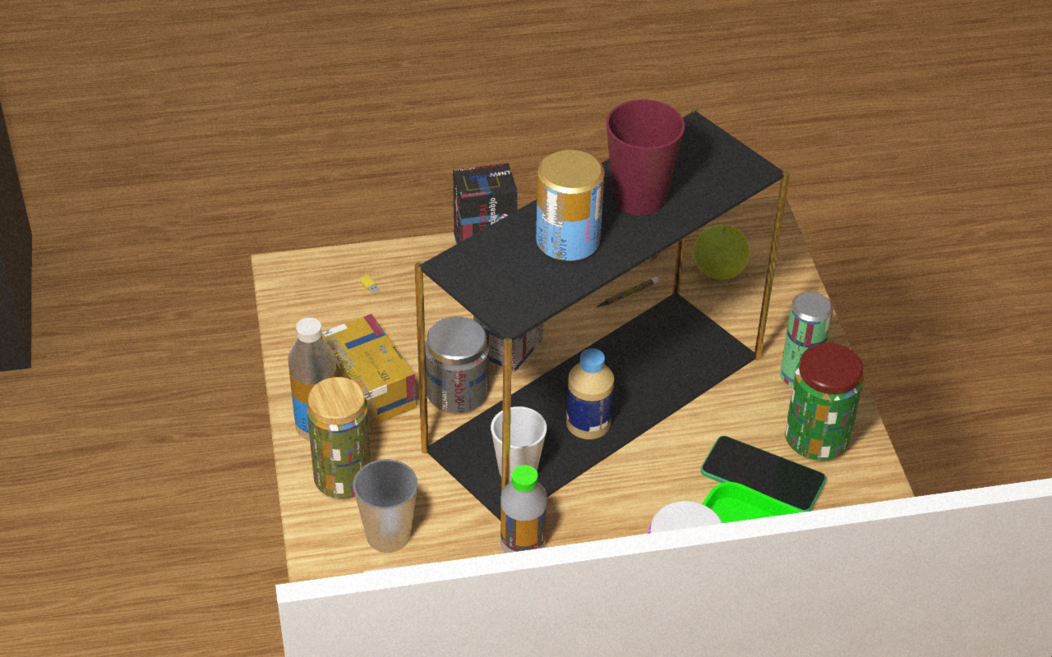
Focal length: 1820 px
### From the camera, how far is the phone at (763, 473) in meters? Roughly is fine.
About 2.3 m.

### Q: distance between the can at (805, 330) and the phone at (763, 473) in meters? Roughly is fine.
About 0.2 m.

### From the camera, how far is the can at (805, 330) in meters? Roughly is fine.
About 2.3 m.

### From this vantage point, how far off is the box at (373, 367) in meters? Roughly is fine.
About 2.3 m.

